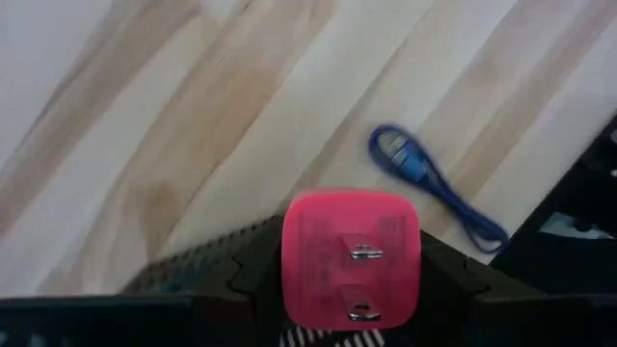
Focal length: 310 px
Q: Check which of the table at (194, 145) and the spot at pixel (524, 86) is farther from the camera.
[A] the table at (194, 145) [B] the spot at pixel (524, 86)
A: [B] the spot at pixel (524, 86)
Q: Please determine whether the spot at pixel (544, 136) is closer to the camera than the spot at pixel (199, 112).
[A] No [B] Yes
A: [A] No
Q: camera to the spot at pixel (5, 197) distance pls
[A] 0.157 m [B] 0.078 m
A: [A] 0.157 m
